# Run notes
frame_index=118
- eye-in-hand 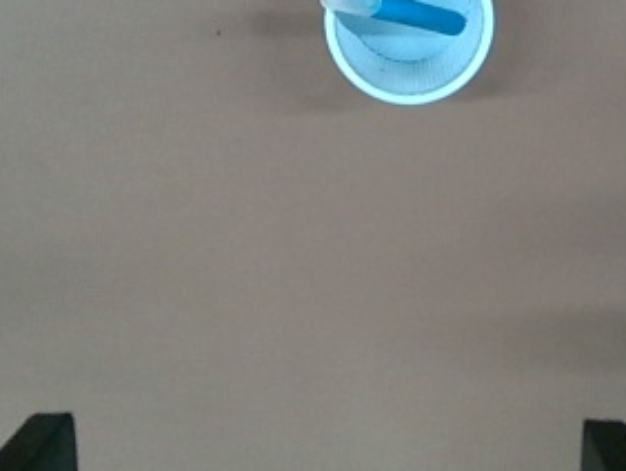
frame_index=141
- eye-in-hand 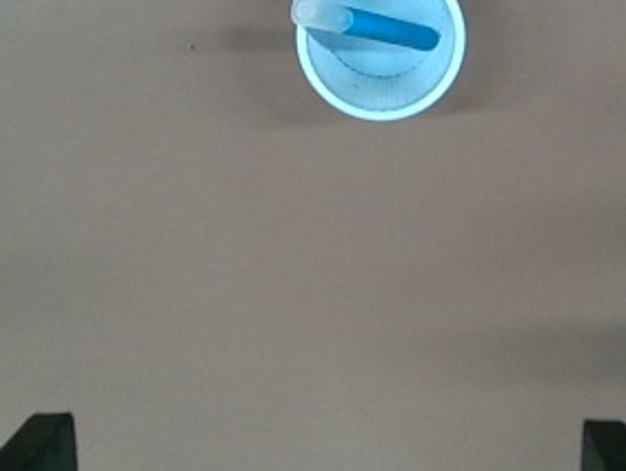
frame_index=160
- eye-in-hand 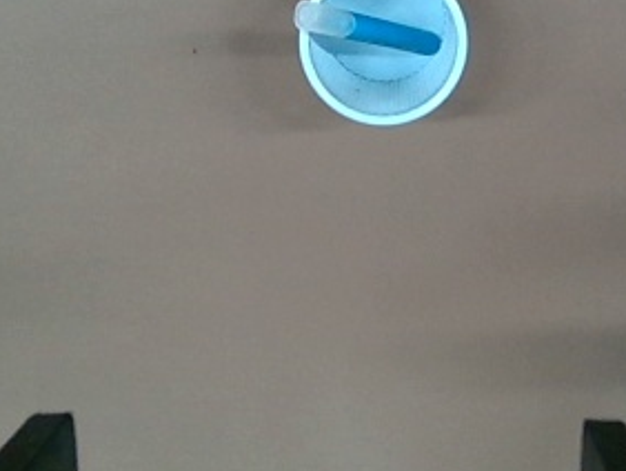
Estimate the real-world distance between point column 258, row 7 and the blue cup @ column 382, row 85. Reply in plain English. Just about 9.4 cm.
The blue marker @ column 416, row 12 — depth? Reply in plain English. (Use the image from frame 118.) It's roughly 48.2 cm from the lens.
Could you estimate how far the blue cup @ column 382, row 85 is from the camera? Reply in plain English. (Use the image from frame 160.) It's 53.9 cm away.
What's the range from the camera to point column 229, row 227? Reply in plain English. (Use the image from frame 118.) Approximately 60.3 cm.
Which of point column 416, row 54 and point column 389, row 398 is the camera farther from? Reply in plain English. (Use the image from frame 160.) The farther one is point column 389, row 398.
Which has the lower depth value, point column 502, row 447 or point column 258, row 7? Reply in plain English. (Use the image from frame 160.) Closer: point column 258, row 7
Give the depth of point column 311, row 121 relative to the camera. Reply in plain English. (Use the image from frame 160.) Depth: 56.7 cm.
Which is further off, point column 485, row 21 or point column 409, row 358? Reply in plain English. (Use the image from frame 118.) My answer is point column 409, row 358.
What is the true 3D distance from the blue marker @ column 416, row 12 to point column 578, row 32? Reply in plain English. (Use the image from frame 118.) 12.1 cm or so.
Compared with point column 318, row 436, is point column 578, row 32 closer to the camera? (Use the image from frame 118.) Yes.
